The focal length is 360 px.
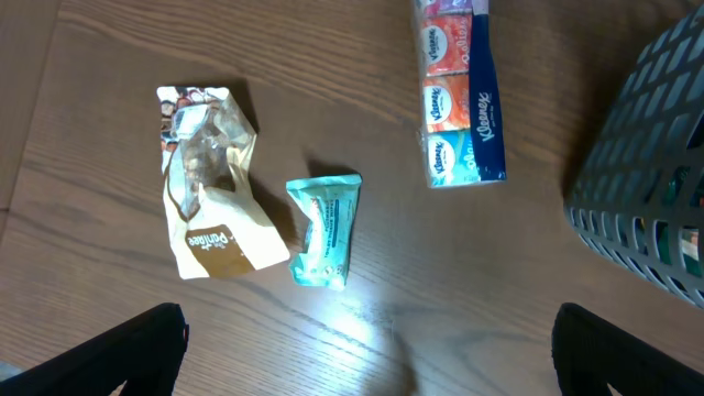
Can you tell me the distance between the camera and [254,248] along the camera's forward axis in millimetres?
386

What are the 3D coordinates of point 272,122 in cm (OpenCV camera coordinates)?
(-9.6, -8.9, 42.1)

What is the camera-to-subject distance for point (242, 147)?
0.402 metres

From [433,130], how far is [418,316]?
0.691 ft

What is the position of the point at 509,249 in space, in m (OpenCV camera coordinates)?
(0.173, 0.056, 0.395)

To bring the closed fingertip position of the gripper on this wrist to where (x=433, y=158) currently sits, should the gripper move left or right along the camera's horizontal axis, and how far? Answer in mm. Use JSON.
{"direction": "right", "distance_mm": 78}

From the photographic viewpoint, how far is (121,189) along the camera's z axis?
44.6 centimetres

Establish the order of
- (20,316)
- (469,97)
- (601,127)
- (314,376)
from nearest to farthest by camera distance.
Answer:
(469,97) → (601,127) → (314,376) → (20,316)

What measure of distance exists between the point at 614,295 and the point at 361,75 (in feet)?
1.210

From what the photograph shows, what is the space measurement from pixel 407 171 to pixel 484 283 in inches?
6.00

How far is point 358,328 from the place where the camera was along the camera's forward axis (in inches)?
16.43

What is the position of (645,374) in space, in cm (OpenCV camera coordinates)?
(5.2, 3.2, 6.4)

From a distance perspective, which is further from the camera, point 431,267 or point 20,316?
point 20,316

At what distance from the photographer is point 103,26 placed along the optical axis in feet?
1.448

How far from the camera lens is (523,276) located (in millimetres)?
394

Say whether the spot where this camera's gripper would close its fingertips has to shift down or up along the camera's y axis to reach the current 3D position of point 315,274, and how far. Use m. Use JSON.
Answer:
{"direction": "down", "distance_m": 0.046}

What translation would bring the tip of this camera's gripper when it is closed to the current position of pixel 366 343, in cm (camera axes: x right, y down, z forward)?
(1.6, 13.6, 32.2)

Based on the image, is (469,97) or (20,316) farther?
(20,316)

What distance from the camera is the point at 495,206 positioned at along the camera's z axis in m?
0.395

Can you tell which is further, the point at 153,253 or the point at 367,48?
the point at 153,253

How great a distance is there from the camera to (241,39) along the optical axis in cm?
42.1

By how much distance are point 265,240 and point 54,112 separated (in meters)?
0.336

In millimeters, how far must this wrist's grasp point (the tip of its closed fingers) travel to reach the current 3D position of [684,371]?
67

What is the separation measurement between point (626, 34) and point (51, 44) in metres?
0.679

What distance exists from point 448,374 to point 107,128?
511mm

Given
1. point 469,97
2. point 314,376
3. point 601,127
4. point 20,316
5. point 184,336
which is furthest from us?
point 20,316

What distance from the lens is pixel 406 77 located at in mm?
401
